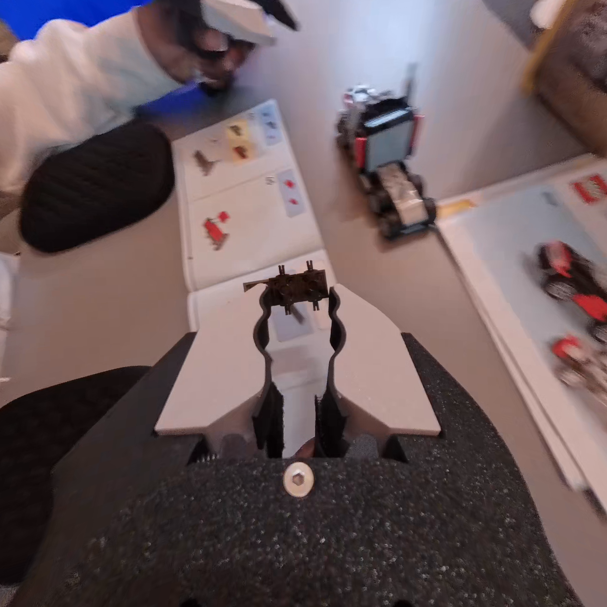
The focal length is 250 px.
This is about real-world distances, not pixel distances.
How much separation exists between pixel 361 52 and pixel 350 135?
0.551 feet

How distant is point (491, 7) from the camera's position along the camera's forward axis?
260 mm

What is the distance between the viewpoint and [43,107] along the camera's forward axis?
0.27 metres

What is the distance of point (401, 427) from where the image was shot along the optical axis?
64 millimetres

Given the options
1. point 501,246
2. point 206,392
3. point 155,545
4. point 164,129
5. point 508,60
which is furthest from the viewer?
point 164,129

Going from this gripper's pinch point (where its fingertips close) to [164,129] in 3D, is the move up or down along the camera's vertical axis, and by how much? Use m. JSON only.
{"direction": "up", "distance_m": 0.200}

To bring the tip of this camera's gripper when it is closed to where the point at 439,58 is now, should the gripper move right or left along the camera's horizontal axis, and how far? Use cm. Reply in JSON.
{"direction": "right", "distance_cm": 13.8}

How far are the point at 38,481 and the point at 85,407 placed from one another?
5.5 centimetres

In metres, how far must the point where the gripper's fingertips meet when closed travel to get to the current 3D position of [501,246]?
0.16

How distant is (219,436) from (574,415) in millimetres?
201

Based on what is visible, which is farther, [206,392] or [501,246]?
[501,246]

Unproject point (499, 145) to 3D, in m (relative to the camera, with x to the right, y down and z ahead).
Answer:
(0.164, -0.132, 0.213)

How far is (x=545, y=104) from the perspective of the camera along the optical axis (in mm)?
215

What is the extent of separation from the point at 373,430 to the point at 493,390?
0.472 ft

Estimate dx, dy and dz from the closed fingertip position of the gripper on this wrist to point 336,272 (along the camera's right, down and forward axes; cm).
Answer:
(2.9, -1.7, 6.4)

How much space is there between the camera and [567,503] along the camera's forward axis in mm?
140

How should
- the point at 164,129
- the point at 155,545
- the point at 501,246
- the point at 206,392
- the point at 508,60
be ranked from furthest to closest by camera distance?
the point at 164,129 → the point at 508,60 → the point at 501,246 → the point at 206,392 → the point at 155,545

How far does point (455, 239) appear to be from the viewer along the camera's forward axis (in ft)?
0.64

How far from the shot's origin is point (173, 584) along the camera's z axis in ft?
0.12

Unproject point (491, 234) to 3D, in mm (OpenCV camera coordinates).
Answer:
(141, -52, 191)

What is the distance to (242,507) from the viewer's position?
0.05 meters

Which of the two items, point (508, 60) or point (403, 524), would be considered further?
point (508, 60)

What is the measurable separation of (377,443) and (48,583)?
2.55 inches

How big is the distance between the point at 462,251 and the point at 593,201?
0.10m

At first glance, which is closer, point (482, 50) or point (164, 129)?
point (482, 50)

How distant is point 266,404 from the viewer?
0.07 meters

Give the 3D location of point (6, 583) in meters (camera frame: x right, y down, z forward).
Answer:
(-0.196, 0.185, 0.168)
